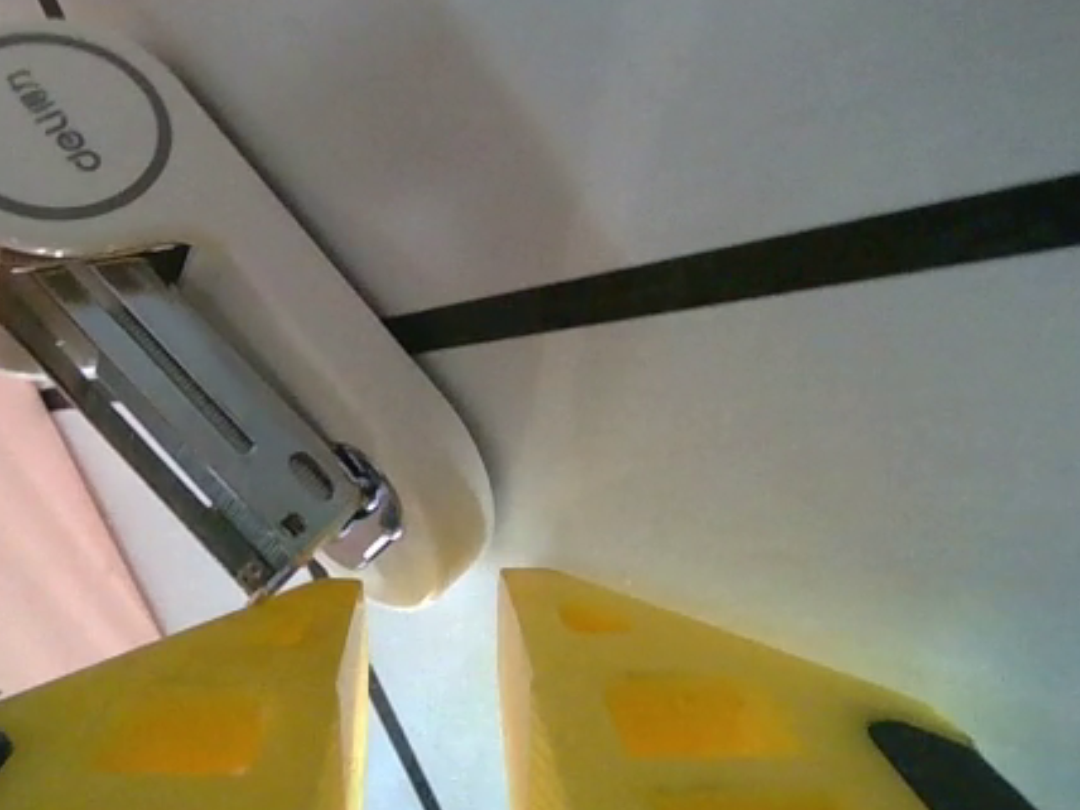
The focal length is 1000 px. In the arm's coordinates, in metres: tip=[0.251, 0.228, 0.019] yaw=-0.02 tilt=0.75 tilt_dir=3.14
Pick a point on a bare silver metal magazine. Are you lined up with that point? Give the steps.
Bare silver metal magazine: at (195, 402)
Where the gripper would land if lowered straight down: (430, 625)
Offset right in the image ≈ -0.018 m
Offset up in the image ≈ 0.023 m
Image right, in the arm's axes = (cos(yaw), sin(yaw)) = (cos(-0.02), sin(-0.02)) = (1.000, -0.020)
Image up, in the arm's axes = (-sin(yaw), cos(yaw)) = (0.020, 1.000)
Move = offset right × image right + offset up × image up = -0.018 × (1.000, -0.020) + 0.023 × (0.020, 1.000) = (-0.018, 0.023) m
New position = tip + move = (0.251, 0.228) + (-0.018, 0.023) = (0.233, 0.251) m
Length of the move = √((-0.018)² + 0.023²) = 0.029 m
Lined up (within 0.02 m)? 0.029 ≥ 0.02, so no
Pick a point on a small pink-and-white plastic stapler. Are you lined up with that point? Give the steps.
Small pink-and-white plastic stapler: at (263, 319)
Where the gripper would land if lowered straight down: (430, 625)
Offset right in the image ≈ -0.018 m
Offset up in the image ≈ 0.028 m
Image right, in the arm's axes = (cos(yaw), sin(yaw)) = (cos(-0.02), sin(-0.02)) = (1.000, -0.020)
Image up, in the arm's axes = (-sin(yaw), cos(yaw)) = (0.020, 1.000)
Move = offset right × image right + offset up × image up = -0.018 × (1.000, -0.020) + 0.028 × (0.020, 1.000) = (-0.017, 0.028) m
New position = tip + move = (0.251, 0.228) + (-0.017, 0.028) = (0.234, 0.256) m
Length of the move = √((-0.017)² + 0.028²) = 0.033 m
Lined up (within 0.02 m)? 0.033 ≥ 0.02, so no
